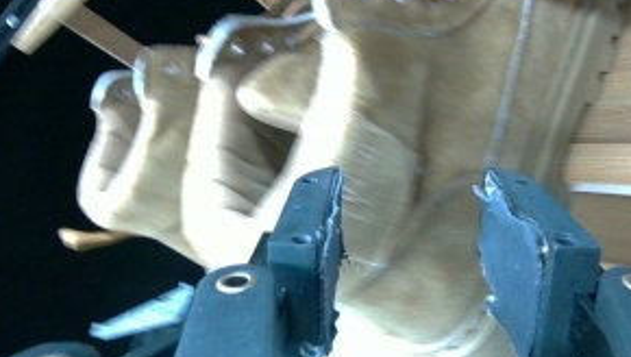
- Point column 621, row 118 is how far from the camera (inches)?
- Roughly 7.7 in
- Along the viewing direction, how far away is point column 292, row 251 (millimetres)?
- Roughly 75 mm
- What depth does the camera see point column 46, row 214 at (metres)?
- Roughly 0.808 m
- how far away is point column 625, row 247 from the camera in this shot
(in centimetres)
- Roughly 33.7 cm
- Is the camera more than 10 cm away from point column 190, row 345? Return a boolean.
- False
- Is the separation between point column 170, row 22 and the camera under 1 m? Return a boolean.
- True
